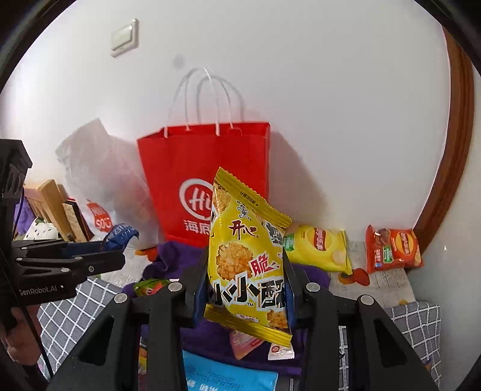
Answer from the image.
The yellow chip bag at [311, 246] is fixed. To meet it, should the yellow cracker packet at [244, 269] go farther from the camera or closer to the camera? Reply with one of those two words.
farther
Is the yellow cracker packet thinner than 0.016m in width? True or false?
false
